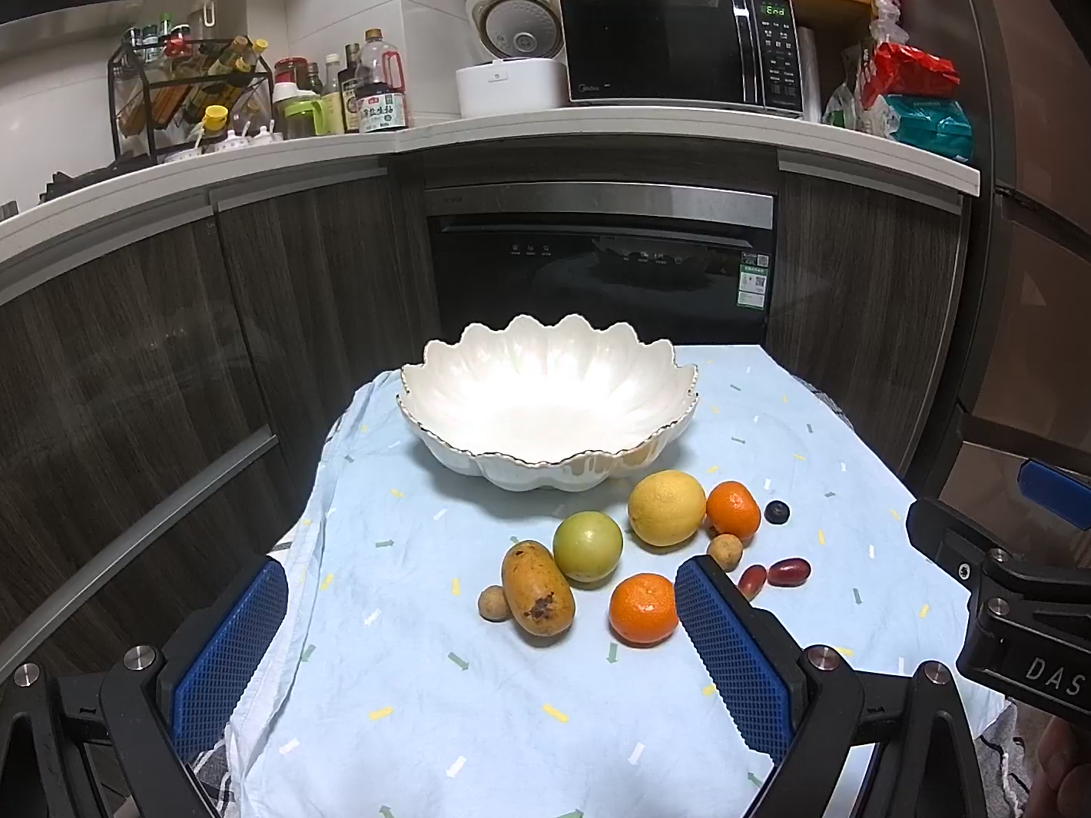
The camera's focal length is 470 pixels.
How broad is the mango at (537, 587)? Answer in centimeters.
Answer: 4
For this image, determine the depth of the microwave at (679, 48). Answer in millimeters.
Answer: 567
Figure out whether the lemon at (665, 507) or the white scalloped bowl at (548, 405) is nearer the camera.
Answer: lemon
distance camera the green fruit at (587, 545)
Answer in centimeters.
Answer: 29
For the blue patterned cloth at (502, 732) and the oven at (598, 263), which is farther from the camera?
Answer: oven
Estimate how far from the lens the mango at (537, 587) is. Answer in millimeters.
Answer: 255
